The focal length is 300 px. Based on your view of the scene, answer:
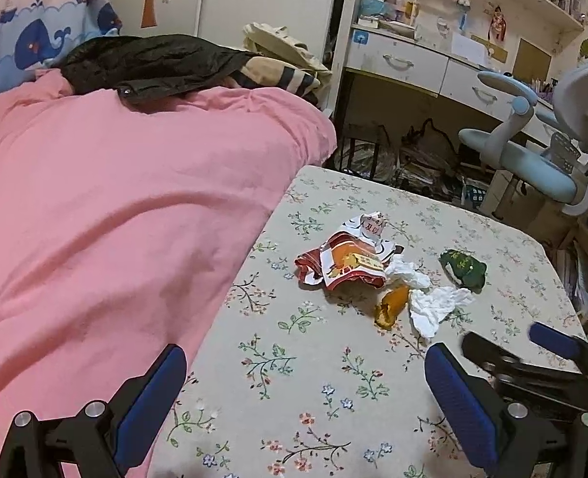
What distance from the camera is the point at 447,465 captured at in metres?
0.152

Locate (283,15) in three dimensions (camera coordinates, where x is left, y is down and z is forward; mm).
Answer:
(52, -923, 970)

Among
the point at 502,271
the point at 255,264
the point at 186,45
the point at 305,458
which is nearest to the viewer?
the point at 305,458

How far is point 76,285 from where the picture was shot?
0.176 m

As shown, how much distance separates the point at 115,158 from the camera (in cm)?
31.2

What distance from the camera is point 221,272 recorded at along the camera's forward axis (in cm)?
28.3

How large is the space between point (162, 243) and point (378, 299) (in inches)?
8.43

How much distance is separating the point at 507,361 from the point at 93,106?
692 millimetres

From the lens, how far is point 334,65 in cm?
104.8

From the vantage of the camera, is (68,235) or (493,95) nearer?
(68,235)

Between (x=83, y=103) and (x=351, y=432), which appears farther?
(x=83, y=103)

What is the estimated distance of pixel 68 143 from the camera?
0.339 meters

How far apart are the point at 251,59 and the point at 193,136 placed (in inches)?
17.41

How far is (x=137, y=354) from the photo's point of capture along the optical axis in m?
0.176

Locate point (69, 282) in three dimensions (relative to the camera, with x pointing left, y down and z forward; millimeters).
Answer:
(169, 28, 176)

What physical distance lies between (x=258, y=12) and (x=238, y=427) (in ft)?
4.448

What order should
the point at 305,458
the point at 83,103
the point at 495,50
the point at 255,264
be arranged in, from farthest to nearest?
the point at 495,50 → the point at 83,103 → the point at 255,264 → the point at 305,458

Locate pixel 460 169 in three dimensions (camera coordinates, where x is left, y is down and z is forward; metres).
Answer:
(-0.939, -0.411, 1.476)

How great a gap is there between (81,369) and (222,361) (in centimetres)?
10.7

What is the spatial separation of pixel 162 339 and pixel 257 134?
16.24 inches

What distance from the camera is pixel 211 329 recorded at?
231 millimetres

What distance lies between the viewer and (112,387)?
0.495ft
